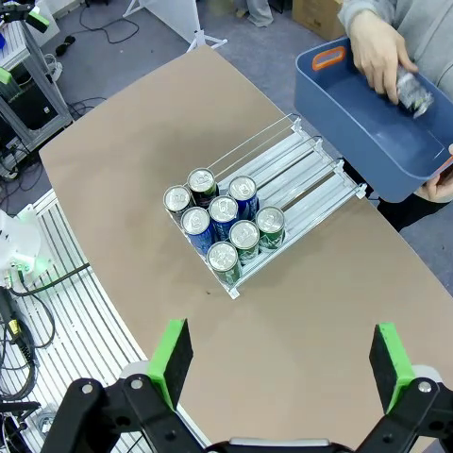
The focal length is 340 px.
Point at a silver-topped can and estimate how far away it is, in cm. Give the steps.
Position in the image: (244, 231)
Endpoints: (235, 246), (258, 234)
Apparent span = √((258 − 235)² + (246 − 234)²) = 26 px
Physical span ≈ 4.5 cm
Distance from the camera = focal length × physical span ÷ apparent span = 340 × 4.5 ÷ 26 = 58.8 cm
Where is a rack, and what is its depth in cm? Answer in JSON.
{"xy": [299, 179], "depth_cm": 76.4}
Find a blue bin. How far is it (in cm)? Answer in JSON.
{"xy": [381, 131], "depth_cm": 57.3}
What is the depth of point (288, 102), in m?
1.902
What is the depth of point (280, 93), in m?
1.919
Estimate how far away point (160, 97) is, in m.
0.839
